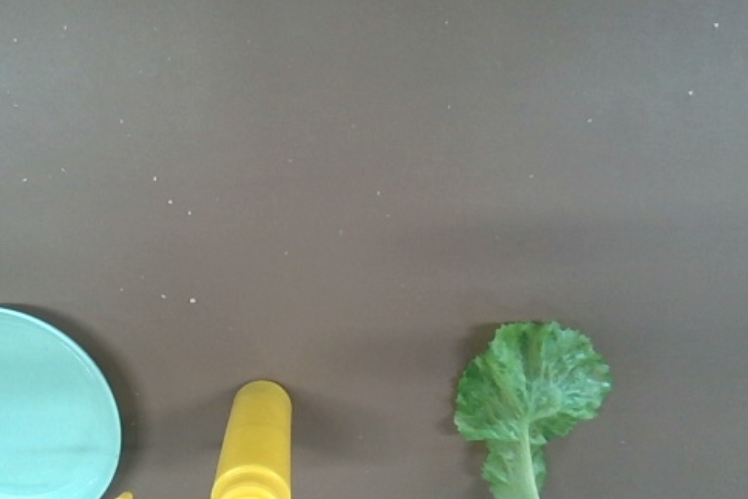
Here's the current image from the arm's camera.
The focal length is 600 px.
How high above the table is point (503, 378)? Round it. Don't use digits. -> Two centimetres
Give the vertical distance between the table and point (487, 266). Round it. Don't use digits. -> Zero centimetres
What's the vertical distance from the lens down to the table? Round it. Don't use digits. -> Forty-five centimetres
